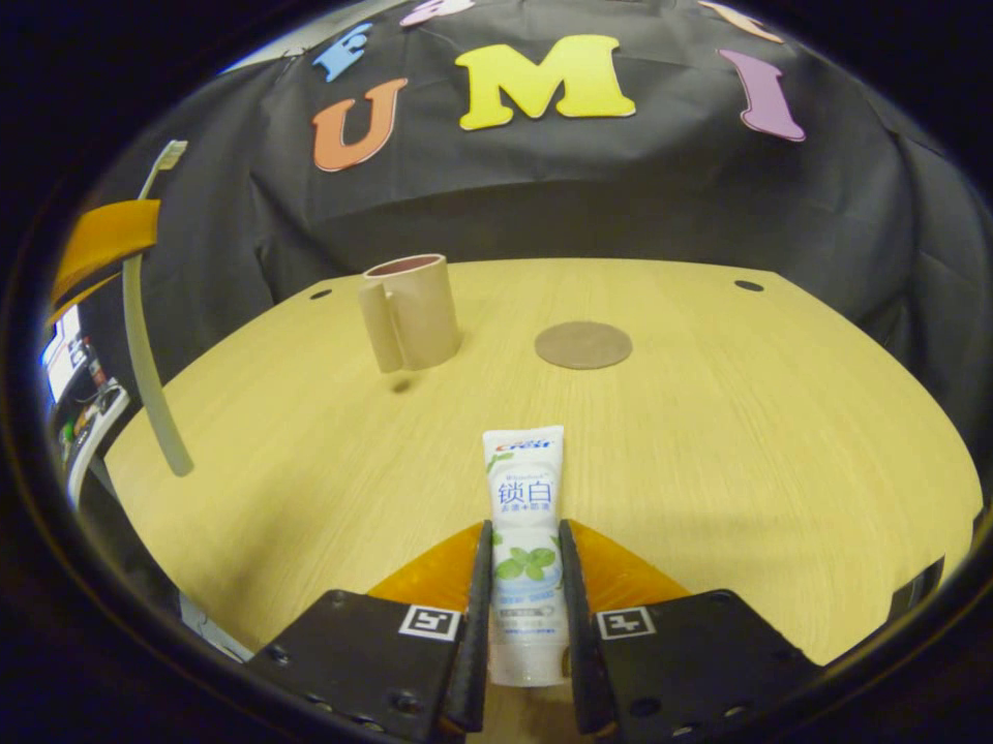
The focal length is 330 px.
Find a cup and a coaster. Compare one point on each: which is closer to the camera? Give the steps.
Cup: pixel (408, 310), depth ≈ 25.9 cm
Coaster: pixel (583, 344), depth ≈ 31.7 cm
Comparison: 25.9 < 31.7
Answer: cup
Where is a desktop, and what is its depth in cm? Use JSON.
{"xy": [748, 433], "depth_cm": 19.5}
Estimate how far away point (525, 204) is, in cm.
56.6
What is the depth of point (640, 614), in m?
0.061
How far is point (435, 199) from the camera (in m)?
0.584
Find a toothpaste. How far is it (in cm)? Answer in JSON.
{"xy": [522, 518], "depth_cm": 12.7}
